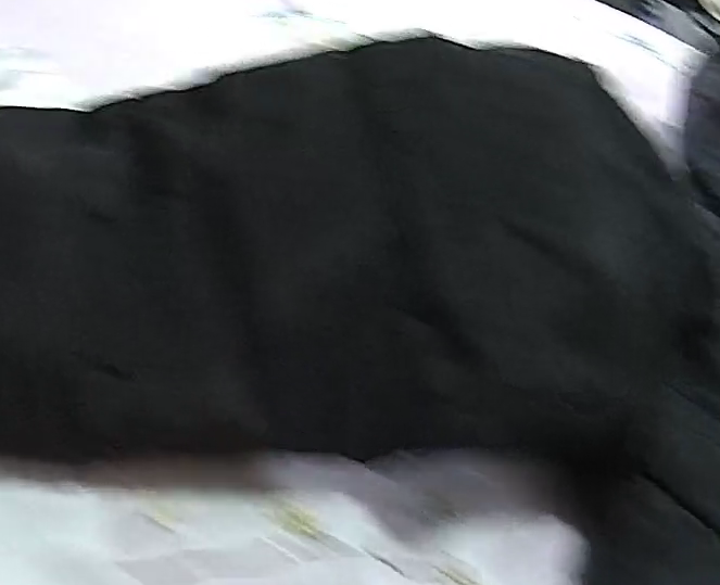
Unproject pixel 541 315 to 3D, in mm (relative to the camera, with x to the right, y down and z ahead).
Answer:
(50, 5, 179)

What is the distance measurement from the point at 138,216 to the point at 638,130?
185mm

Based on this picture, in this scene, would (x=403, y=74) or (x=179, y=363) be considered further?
(x=403, y=74)

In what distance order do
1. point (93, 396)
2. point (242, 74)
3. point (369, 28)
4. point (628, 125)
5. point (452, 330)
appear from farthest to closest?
point (369, 28), point (628, 125), point (242, 74), point (452, 330), point (93, 396)

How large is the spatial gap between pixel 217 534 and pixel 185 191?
91 mm

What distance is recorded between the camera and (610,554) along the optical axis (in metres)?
0.162

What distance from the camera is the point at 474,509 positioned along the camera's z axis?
0.178 m

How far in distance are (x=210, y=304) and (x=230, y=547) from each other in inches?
2.43

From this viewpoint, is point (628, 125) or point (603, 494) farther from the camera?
point (628, 125)

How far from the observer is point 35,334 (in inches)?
5.75

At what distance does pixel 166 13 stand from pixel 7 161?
0.266 metres

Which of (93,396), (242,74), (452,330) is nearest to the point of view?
(93,396)

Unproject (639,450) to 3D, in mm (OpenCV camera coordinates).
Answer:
(85, 42, 184)

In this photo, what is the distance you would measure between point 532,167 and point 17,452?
172 millimetres

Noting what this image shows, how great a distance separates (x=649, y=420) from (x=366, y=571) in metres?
0.101

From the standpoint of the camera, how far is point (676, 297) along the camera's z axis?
0.698 ft

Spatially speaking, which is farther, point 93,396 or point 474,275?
point 474,275

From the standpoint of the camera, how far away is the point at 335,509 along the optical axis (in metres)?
0.167

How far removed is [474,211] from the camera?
189 millimetres

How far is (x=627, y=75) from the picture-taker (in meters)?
0.668

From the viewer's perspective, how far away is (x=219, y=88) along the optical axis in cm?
19.8

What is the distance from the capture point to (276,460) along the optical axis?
171 millimetres

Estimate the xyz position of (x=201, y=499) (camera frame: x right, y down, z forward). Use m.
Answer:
(-0.039, 0.052, 0.158)
